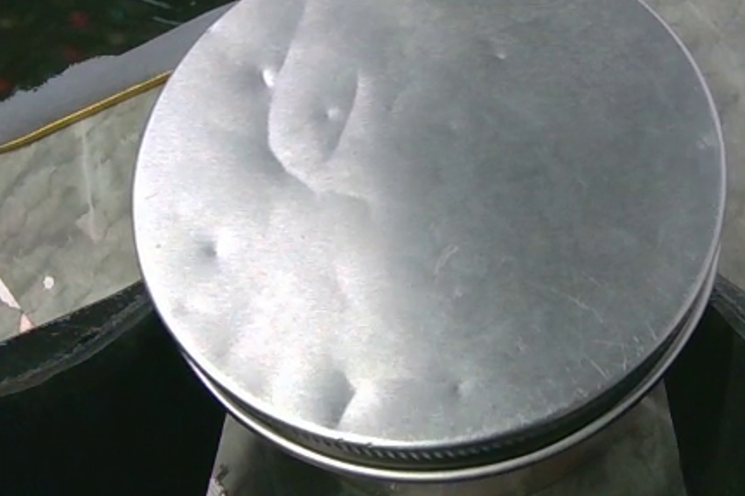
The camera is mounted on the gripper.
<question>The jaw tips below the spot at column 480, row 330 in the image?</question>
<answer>no</answer>
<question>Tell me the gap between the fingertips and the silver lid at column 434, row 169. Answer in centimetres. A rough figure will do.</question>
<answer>about 5 cm</answer>
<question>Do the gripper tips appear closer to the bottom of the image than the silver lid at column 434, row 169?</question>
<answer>yes</answer>
